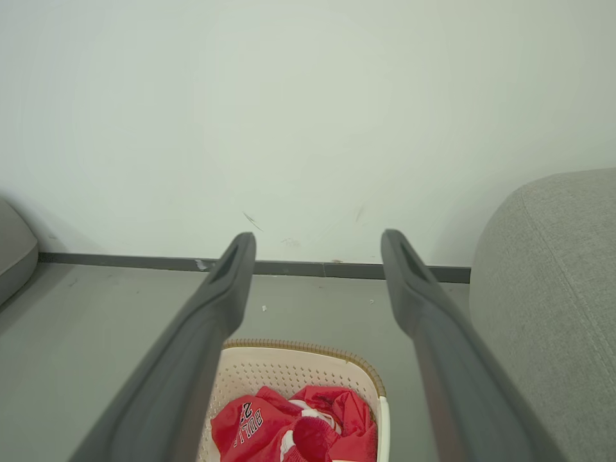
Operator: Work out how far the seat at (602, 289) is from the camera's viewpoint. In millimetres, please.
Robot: ~241 mm.
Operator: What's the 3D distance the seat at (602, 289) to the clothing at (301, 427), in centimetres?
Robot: ~35.9 cm.
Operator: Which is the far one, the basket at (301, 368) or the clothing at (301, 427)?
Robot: The basket.
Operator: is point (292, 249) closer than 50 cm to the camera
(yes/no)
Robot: No.
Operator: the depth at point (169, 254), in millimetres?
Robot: ~879 mm.
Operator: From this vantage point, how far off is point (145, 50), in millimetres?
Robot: ~546 mm.
